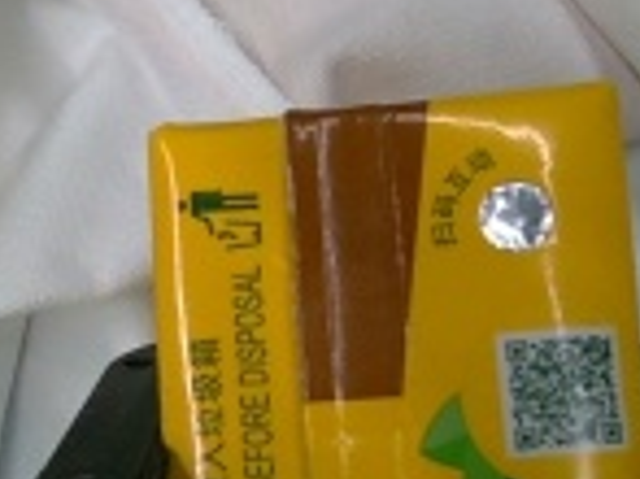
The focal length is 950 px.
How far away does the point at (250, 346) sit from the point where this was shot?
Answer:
roughly 7.2cm
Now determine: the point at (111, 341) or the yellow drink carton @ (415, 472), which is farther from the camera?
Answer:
the point at (111, 341)
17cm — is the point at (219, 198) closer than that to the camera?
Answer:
yes
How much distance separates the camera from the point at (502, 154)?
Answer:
roughly 7.4cm
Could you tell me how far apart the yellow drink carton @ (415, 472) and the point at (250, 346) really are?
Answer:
roughly 1.6cm
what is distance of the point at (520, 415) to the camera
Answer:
roughly 7.0cm
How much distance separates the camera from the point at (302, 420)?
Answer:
roughly 7.0cm
